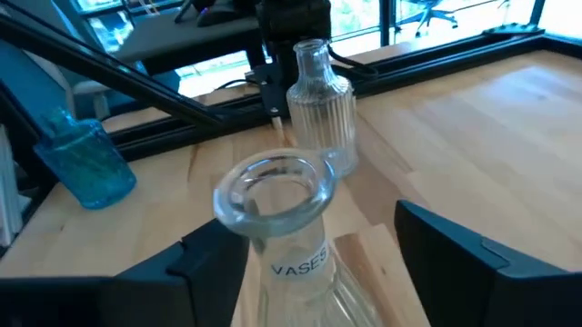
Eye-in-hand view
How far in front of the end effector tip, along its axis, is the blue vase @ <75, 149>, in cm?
18.1 centimeters
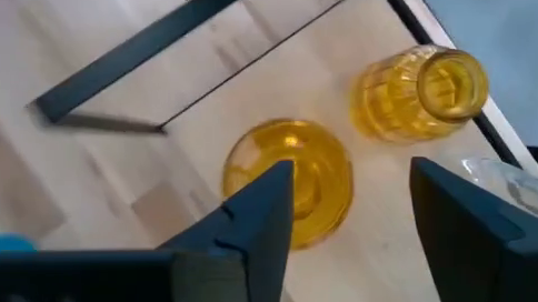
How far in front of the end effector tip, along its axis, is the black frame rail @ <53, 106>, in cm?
2.5 centimeters
